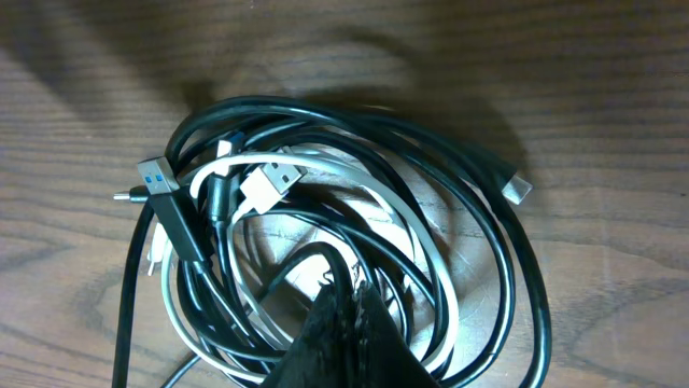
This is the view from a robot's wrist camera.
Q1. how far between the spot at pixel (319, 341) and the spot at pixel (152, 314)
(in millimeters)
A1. 155mm

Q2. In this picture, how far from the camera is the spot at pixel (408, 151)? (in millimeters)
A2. 116mm

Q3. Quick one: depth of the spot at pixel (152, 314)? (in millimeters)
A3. 183mm

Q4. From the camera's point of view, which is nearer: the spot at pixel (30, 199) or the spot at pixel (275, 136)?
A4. the spot at pixel (275, 136)

